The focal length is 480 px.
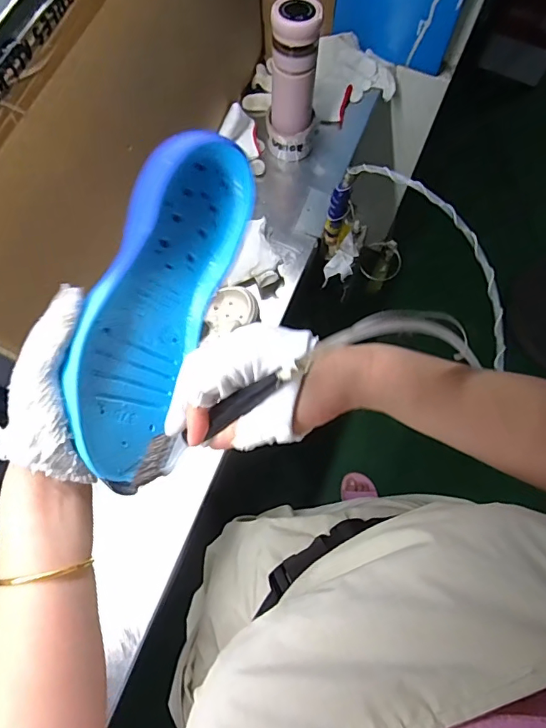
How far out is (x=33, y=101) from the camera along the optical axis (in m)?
0.411

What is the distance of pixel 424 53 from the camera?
844 mm

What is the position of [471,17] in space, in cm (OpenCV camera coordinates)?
(33.7, -58.7, 79.3)

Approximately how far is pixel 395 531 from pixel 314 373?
11.2 cm

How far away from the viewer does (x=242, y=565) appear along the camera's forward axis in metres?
0.429

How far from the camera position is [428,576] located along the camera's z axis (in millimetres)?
251

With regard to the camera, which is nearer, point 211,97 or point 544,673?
point 544,673

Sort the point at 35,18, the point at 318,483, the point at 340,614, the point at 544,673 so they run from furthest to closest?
the point at 318,483 > the point at 35,18 > the point at 340,614 > the point at 544,673

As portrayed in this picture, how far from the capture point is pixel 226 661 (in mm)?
274

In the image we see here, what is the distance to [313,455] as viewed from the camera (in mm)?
1334

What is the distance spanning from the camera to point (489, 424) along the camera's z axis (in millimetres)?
324

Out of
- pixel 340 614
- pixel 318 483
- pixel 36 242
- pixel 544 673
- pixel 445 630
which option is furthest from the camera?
pixel 318 483

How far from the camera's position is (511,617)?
0.710 ft

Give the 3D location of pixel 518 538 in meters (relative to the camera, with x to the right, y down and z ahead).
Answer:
(0.131, 0.093, 0.255)

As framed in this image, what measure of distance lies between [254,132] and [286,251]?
0.759 ft

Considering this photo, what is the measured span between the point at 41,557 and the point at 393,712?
0.232 metres

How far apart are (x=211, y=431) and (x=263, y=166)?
0.629 metres

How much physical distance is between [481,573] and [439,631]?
0.036 metres

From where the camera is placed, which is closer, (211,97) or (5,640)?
(5,640)

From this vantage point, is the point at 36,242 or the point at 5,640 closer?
the point at 5,640

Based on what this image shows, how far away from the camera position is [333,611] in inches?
10.29

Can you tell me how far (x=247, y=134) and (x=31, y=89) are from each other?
0.482 m

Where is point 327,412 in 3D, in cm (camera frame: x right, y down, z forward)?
(3.4, 3.0, 30.0)
